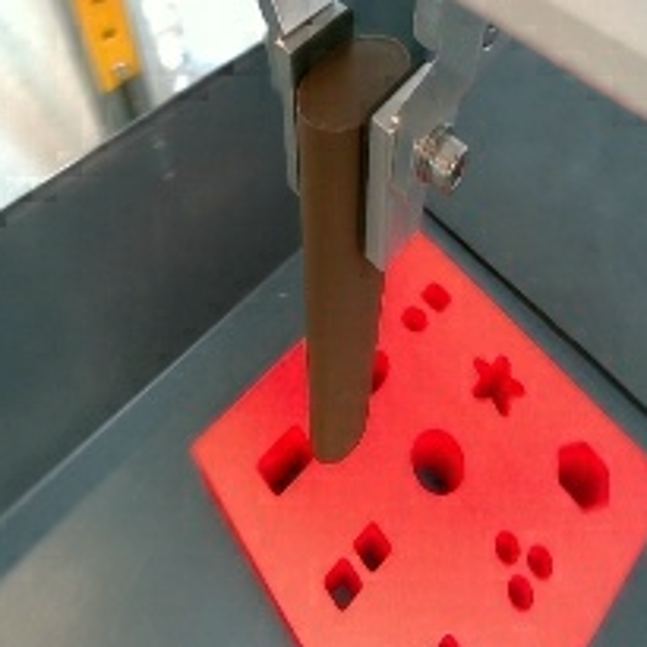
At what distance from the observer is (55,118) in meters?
0.422

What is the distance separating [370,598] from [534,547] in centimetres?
10.5

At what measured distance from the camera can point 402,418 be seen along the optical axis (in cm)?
34.5

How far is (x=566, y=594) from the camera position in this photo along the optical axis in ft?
0.960

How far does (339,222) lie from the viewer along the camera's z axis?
12.9 cm

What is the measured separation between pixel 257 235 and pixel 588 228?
284 millimetres

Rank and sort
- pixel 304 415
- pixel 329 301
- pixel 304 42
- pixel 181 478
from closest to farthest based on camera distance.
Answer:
pixel 304 42, pixel 329 301, pixel 304 415, pixel 181 478

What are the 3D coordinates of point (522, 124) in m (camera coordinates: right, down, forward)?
(0.179, -0.134, 0.436)

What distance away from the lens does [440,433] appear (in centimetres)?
34.3

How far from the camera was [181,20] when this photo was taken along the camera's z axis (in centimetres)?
37.8

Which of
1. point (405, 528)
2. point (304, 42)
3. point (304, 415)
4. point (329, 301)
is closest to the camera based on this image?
point (304, 42)

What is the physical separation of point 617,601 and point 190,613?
29.1cm

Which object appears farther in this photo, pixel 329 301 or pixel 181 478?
pixel 181 478

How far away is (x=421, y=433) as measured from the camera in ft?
1.116

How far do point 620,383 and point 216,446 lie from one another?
0.325m

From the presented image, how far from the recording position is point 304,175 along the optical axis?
12.4cm

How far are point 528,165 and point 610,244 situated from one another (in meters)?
0.085

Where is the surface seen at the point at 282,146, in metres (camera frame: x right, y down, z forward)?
(-0.035, -0.115, 0.424)

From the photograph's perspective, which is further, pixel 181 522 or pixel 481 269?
pixel 481 269

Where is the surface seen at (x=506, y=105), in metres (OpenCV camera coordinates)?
(0.168, -0.150, 0.443)

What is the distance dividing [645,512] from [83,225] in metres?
0.397

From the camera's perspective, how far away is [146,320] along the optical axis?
0.395 m

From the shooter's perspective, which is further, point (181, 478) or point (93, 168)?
point (181, 478)
